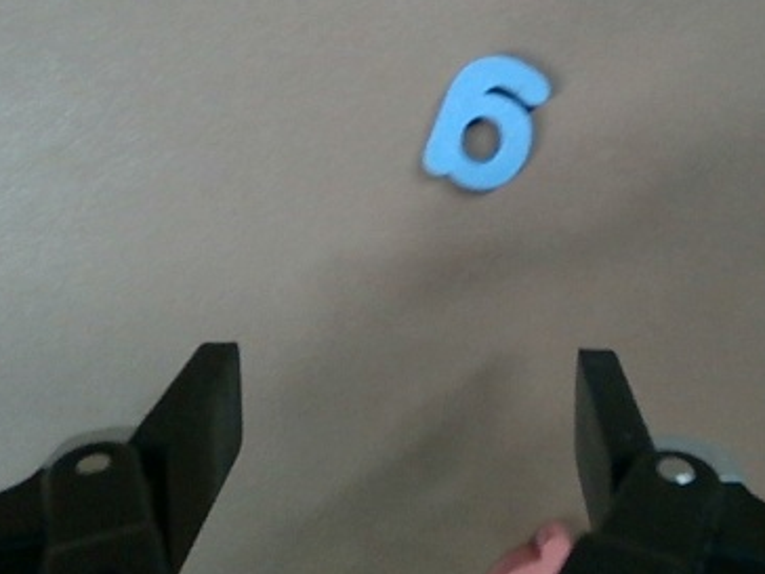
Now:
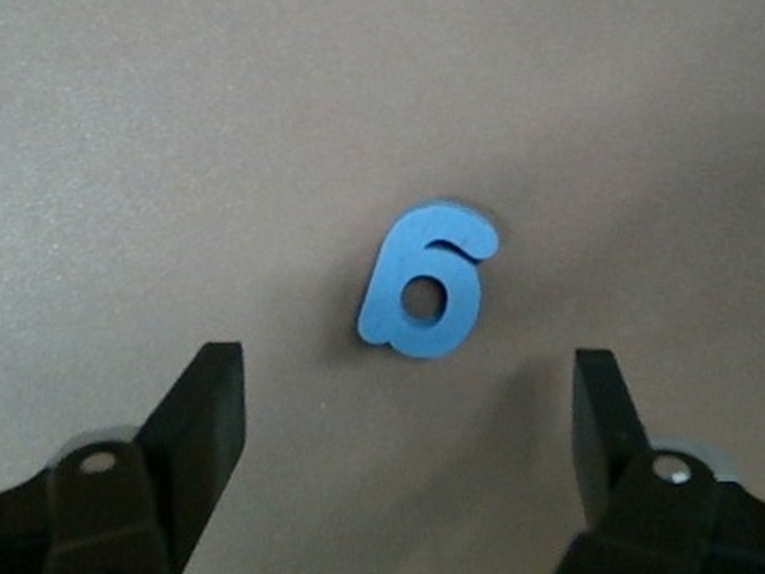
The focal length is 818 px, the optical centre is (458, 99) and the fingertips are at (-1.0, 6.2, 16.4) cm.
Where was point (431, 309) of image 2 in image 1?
[488, 146]
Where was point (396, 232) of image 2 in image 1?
[461, 79]
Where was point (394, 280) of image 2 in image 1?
[456, 121]
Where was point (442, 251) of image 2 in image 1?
[500, 97]
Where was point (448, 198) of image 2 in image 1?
[508, 53]
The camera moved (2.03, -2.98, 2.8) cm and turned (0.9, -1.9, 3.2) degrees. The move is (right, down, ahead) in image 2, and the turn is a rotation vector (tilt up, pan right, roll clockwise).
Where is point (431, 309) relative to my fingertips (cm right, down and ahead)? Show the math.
Match in image 1: (488, 146)
Lens distortion: small
Corrected for the turn = (488, 146) rotated by (-0.9, 1.9, -3.2) degrees = (518, 156)
Shift in y = 156 - 309 = -153 px
Pixels from centre = 156 - 99 = 57 px
Depth = (focal length · move down - pixels from centre · move ahead) / shift = (818 · (-2.98) - 57 · 2.8) / (-153) = (-2437.64 - 159.6) / (-153) = -2597.24 / (-153) = 17.0 cm
Right of the camera = (x - centre x) · depth / focal length = (431 - 458) · 17.0 / 818 = -0.6 cm
Down from the camera = (y - centre y) · depth / focal length = (309 - 99) · 17.0 / 818 = 4.4 cm
From the fingertips = (right, down, depth) - fingertips = (-0.6, 4.4, 17.0) - (-1.0, 6.2, 16.4) = (0.4, -1.8, 0.6) cm
Between the fingers? maybe
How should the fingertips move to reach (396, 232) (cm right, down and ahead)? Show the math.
Match in image 1: (461, 79)
Lens distortion: small
Corrected for the turn = (461, 79) rotated by (-0.9, 1.9, -3.2) degrees = (487, 91)
Shift in y = 91 - 232 = -141 px
Pixels from centre = 91 - 99 = -8 px
Depth = (focal length · move down - pixels from centre · move ahead) / shift = (818 · (-2.98) - (-8) · 2.8) / (-141) = (-2437.64 - (-22.4)) / (-141) = -2415.24 / (-141) = 17.1 cm
Right of the camera = (x - centre x) · depth / focal length = (396 - 458) · 17.1 / 818 = -1.3 cm
Down from the camera = (y - centre y) · depth / focal length = (232 - 99) · 17.1 / 818 = 2.8 cm
From the fingertips = (right, down, depth) - fingertips = (-1.3, 2.8, 17.1) - (-1.0, 6.2, 16.4) = (-0.3, -3.4, 0.7) cm
Between the fingers? no
